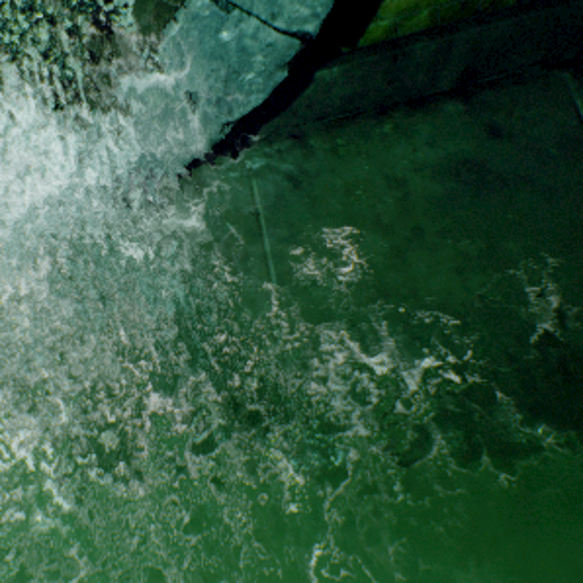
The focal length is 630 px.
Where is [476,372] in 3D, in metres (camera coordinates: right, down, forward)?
(0.56, 0.24, 2.21)

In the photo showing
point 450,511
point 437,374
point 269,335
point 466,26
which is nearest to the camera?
point 450,511

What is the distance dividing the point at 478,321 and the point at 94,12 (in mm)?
1765

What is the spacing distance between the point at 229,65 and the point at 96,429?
143 cm

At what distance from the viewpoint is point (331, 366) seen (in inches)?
90.3

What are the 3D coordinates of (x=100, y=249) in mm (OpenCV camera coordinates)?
(-838, -185, 2629)

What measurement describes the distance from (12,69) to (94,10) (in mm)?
510

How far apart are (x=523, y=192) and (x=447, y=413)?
92 centimetres

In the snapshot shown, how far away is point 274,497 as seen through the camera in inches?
85.4

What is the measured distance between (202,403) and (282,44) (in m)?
1.33

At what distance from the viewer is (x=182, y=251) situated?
2590mm

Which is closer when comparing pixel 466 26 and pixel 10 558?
pixel 10 558

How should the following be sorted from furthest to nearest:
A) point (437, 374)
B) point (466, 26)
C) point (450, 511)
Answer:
1. point (466, 26)
2. point (437, 374)
3. point (450, 511)

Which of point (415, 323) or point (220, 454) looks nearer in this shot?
point (220, 454)

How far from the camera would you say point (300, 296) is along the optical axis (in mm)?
2463

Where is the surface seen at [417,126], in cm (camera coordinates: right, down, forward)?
(49, -68, 263)

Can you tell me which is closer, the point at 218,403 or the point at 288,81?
the point at 218,403

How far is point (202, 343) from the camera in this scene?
2411mm

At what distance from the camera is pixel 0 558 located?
7.02ft

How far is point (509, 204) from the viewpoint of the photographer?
8.26 ft

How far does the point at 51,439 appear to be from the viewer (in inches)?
89.1

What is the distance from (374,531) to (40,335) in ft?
4.78

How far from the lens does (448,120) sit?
2.62m
